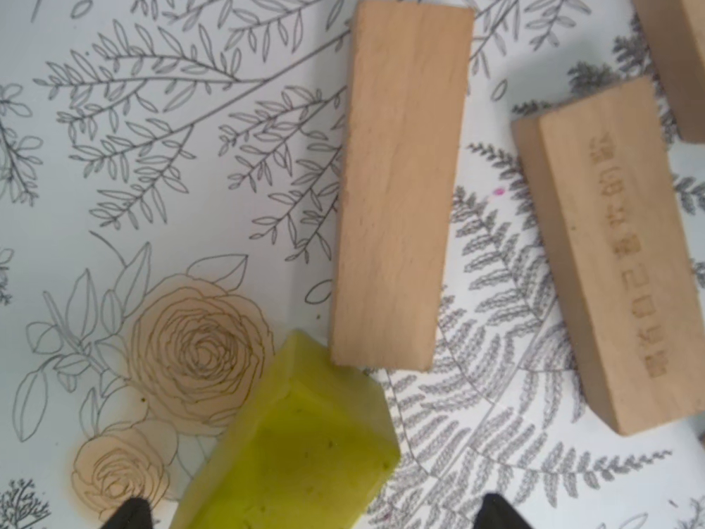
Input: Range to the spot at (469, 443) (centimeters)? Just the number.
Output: 13.5
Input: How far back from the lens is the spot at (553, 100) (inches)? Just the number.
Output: 4.6
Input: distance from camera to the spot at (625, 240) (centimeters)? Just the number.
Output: 11.1
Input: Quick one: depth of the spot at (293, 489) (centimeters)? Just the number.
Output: 10.3
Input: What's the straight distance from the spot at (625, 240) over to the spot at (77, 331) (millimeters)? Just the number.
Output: 134
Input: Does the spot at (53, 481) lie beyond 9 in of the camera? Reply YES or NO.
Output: NO.
